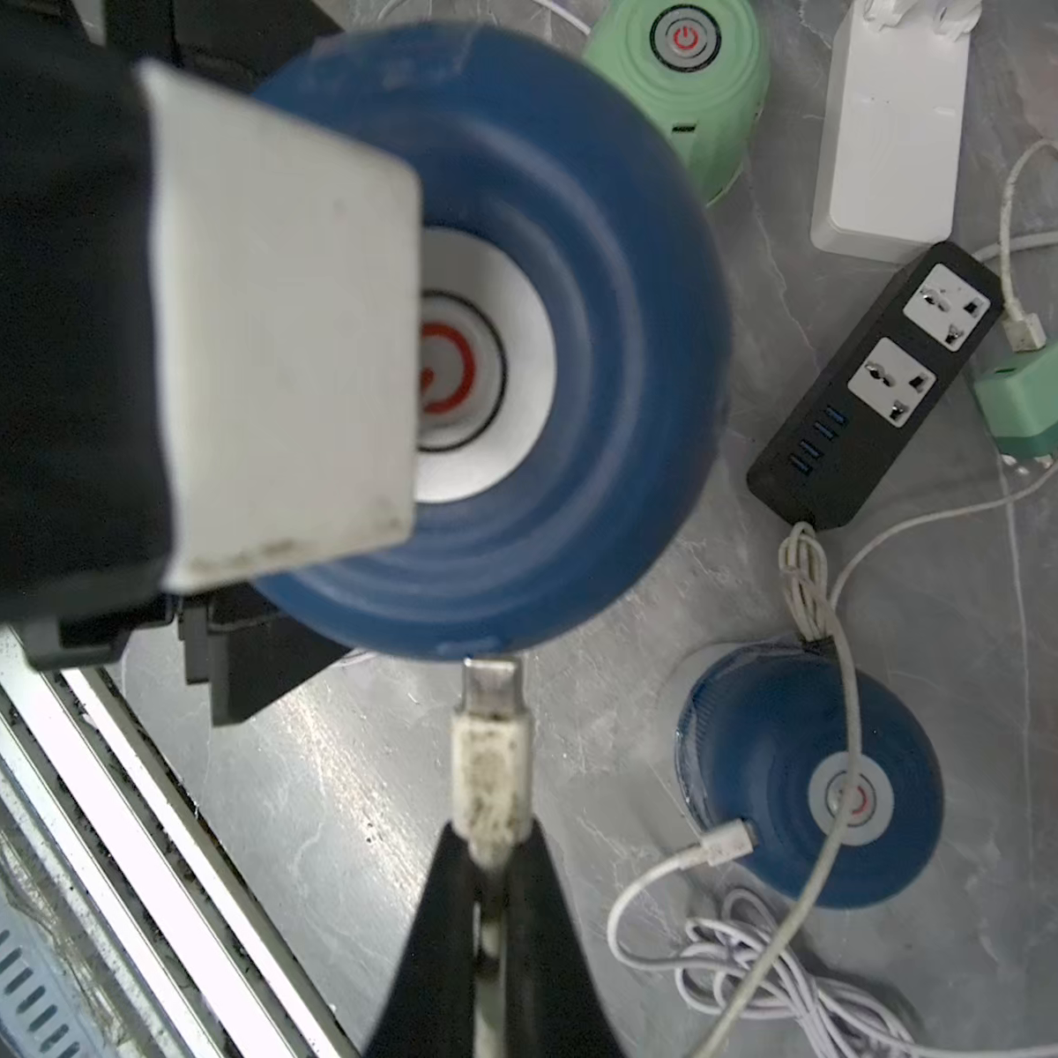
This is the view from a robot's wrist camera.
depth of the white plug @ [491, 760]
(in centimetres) approx. 7.9 centimetres
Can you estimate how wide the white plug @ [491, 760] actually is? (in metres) approx. 0.011 metres
